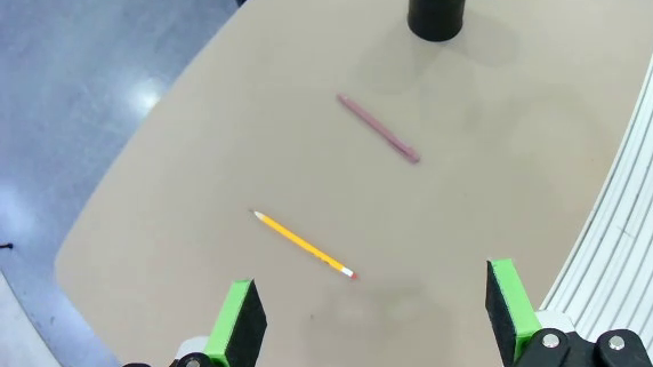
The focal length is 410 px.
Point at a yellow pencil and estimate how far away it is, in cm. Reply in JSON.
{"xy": [265, 218], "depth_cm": 50.8}
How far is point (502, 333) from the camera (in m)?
0.12
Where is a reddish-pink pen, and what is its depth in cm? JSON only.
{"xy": [361, 113], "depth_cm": 54.4}
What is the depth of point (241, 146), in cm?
54.5
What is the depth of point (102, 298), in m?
0.49
